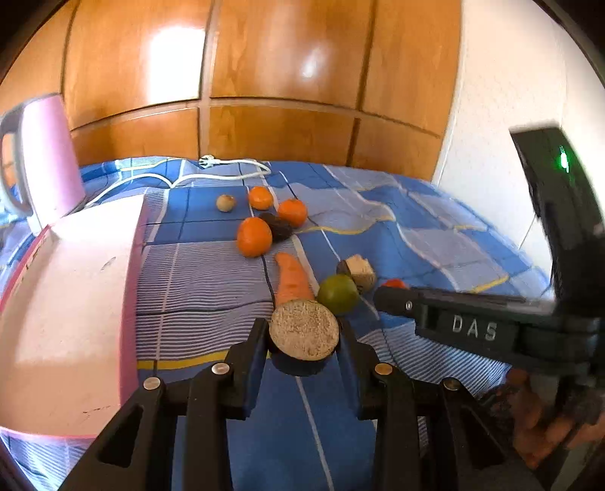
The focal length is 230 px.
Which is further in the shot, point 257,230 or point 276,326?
point 257,230

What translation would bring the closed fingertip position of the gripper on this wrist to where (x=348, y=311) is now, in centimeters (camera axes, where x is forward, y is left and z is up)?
(4.5, -3.7, -0.3)

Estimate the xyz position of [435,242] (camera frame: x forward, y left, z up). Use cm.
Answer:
(31.9, -21.1, 3.3)

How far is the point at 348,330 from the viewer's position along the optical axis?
0.339 feet

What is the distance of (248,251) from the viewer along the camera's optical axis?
224mm

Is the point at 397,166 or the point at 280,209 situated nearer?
the point at 280,209

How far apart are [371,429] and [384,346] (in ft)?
0.221

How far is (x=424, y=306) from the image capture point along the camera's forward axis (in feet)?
0.261

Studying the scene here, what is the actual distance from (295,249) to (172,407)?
210 millimetres

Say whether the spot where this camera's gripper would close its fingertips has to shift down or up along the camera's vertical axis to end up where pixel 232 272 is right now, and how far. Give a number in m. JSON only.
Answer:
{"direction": "up", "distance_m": 0.026}

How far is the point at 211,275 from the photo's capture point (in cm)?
20.4

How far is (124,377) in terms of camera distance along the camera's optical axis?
88 mm

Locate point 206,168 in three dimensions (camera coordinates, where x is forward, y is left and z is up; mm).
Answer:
(444, 203, 204)

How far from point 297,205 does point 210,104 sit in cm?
35.7

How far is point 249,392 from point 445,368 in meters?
0.159

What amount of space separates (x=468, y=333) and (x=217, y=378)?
0.089 metres

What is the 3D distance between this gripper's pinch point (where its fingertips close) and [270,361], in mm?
38

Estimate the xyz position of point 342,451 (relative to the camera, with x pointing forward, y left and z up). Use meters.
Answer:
(0.099, -0.024, -0.109)

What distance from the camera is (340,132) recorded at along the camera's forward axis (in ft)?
1.747

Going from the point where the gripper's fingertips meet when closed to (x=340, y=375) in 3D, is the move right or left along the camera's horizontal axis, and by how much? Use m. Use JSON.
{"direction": "right", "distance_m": 0.027}

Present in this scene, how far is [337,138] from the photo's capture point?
1.775ft

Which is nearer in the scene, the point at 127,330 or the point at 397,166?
the point at 127,330

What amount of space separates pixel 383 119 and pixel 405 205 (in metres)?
0.313

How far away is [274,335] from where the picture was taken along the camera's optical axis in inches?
3.98

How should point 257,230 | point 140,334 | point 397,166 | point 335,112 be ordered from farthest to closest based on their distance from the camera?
point 397,166
point 335,112
point 257,230
point 140,334

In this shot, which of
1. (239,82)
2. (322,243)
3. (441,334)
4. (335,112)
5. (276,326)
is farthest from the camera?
(335,112)

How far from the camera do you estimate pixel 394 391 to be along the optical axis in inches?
2.48
